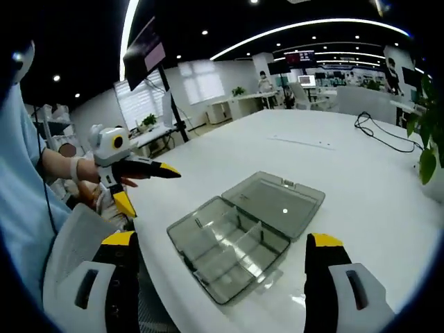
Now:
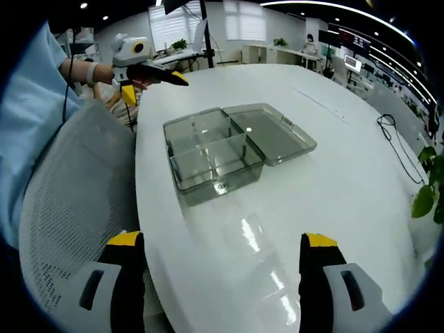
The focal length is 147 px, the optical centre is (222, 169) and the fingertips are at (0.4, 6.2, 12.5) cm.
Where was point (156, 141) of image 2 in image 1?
[167, 253]
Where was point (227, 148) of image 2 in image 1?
[246, 239]
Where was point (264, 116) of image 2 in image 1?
[262, 184]
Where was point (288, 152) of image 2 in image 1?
[304, 217]
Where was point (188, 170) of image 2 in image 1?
[212, 272]
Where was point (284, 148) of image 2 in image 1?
[298, 214]
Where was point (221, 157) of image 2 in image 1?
[243, 250]
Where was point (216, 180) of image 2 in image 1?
[253, 282]
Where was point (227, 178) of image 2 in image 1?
[265, 275]
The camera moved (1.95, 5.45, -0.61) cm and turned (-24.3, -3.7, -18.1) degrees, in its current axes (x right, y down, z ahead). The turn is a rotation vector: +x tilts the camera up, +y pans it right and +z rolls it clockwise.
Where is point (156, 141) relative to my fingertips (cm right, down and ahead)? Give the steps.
Match in image 1: (167, 253)
Lens distortion: too large to triangulate
Depth by eye: about 28.7 cm
Right of the camera: about -14.1 cm
Down from the camera: about -6.0 cm
Offset = (right, down, depth) - fingertips = (-14.1, -6.0, 28.7) - (0.4, 6.2, 12.5) = (-14.5, -12.2, 16.2) cm
If I closed now, would that point be between the fingertips? no
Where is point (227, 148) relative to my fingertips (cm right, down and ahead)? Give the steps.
Match in image 1: (246, 239)
Lens distortion: too large to triangulate
Depth by eye: about 21.0 cm
Right of the camera = (x - centre x) * depth / focal length = (227 - 222) * 21.0 / 147 = 0.7 cm
Down from the camera = (y - centre y) * depth / focal length = (148 - 169) * 21.0 / 147 = -3.0 cm
Offset = (right, down, depth) - fingertips = (0.7, -3.0, 21.0) - (0.4, 6.2, 12.5) = (0.3, -9.2, 8.5) cm
If I closed now, would that point be between the fingertips? no
